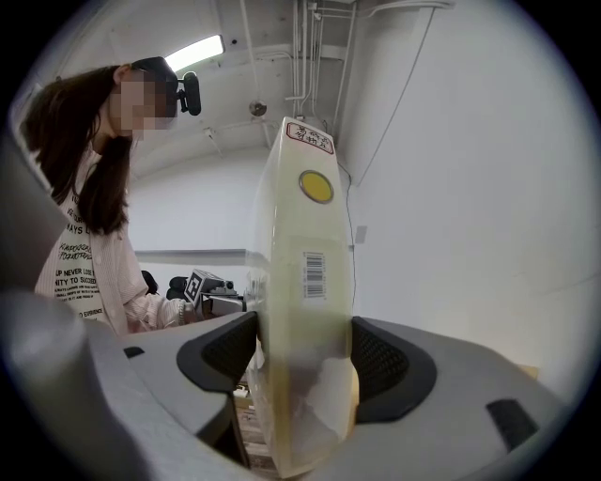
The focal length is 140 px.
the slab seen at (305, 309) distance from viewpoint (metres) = 0.08
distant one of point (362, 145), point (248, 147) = point (248, 147)
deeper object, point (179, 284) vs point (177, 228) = point (177, 228)
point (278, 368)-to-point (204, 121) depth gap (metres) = 1.22
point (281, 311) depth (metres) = 0.08
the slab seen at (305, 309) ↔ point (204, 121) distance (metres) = 2.33
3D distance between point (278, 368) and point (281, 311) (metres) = 0.04
